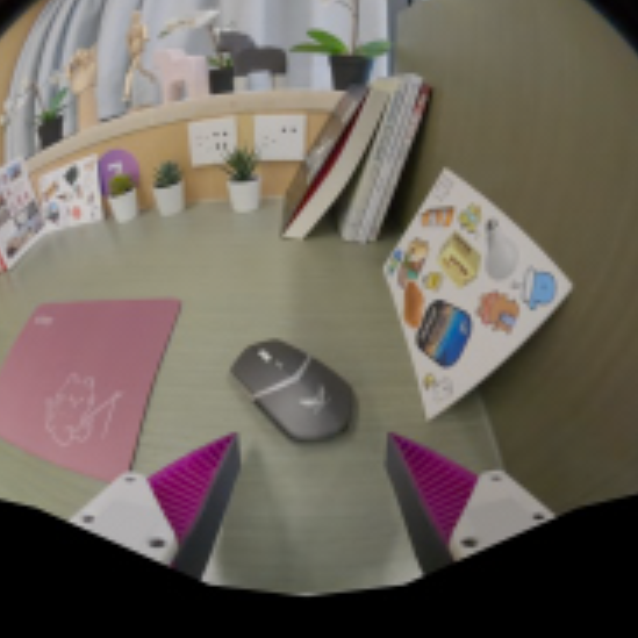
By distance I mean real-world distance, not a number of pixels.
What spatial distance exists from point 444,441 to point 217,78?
2.672 ft

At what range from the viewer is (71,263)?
38.4 cm

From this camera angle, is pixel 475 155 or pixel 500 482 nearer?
pixel 500 482

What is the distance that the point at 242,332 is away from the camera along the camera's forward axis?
289 millimetres

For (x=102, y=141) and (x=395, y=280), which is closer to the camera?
(x=395, y=280)

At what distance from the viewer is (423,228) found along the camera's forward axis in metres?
0.31

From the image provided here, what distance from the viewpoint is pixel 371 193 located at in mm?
376

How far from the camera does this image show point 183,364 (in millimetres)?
256

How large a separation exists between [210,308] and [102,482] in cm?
20.9

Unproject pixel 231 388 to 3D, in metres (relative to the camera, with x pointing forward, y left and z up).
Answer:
(0.242, 0.072, -0.058)

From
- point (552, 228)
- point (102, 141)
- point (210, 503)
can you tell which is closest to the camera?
point (210, 503)

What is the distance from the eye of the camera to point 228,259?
1.251ft

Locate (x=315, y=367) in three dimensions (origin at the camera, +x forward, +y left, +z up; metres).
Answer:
(0.225, 0.002, -0.036)

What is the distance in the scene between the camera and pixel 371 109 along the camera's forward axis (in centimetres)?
29.2

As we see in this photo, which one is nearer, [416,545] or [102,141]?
[416,545]

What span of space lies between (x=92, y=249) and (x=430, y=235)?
526 mm

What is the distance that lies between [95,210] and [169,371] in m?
0.51

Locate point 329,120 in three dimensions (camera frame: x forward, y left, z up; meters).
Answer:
(0.420, -0.020, 0.323)

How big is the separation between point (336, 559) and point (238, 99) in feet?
2.00

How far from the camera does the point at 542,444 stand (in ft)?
0.49

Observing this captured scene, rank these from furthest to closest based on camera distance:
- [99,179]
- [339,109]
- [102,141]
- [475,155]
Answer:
[99,179]
[102,141]
[339,109]
[475,155]

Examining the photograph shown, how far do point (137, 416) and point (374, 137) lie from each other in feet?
1.30

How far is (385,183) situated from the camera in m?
0.36
